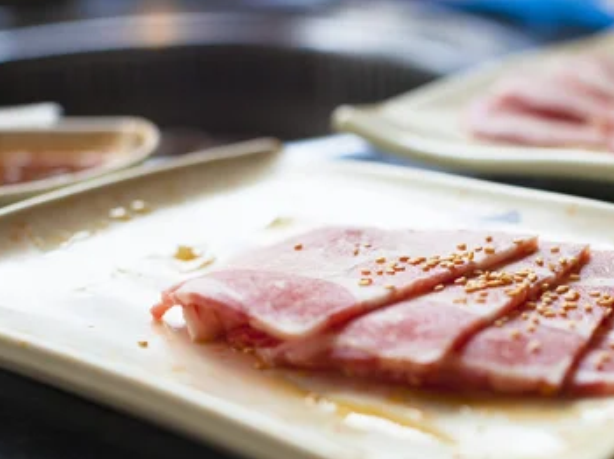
The straight-line distance between the raw meat on plate seen at (328, 279) and pixel (364, 53) is 11 inches.
As for pixel (121, 23) and the raw meat on plate seen at (328, 279), the farther away is pixel (121, 23).
The z-distance from the camera to pixel (442, 286) is 13 inches.
Comparing how far pixel (74, 312) and pixel (364, 53) are from the camera, the farther is pixel (364, 53).
